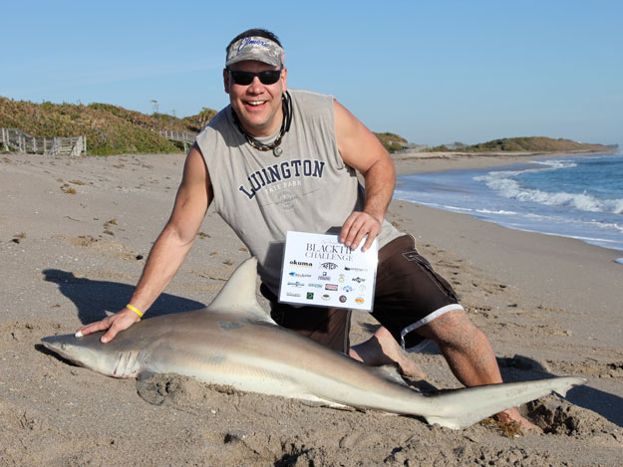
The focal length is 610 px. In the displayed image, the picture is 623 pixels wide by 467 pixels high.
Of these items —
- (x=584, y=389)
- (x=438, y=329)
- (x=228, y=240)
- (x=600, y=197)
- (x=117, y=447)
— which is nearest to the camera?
(x=117, y=447)

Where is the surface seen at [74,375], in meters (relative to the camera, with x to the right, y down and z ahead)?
(-1.20, 0.72, 3.09)

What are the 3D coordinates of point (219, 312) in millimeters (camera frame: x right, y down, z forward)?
(-479, 411, 3184)

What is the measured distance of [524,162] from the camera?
2336 inches

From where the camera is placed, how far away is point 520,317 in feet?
18.0

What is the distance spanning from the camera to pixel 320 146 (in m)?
3.36

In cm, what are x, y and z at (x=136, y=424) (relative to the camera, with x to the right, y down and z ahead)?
(-75, 82, 262)

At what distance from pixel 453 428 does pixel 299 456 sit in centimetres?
80

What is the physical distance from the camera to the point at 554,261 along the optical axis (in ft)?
27.1

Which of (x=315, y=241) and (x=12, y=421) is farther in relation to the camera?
(x=315, y=241)

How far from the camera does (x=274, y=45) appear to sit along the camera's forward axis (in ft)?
10.6

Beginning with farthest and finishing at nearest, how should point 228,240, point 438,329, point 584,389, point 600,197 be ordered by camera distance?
1. point 600,197
2. point 228,240
3. point 584,389
4. point 438,329

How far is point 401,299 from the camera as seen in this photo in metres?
3.28

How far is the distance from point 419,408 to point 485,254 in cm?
610

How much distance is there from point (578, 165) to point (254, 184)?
51738 millimetres

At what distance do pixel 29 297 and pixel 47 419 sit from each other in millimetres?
2044

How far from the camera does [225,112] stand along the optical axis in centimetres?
352

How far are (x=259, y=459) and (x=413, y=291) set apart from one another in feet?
4.02

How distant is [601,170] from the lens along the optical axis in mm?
39906

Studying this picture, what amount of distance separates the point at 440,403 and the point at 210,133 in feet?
6.20

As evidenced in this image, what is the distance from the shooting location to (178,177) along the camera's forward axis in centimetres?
1745

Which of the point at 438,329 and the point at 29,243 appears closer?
the point at 438,329

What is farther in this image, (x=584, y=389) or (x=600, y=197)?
(x=600, y=197)
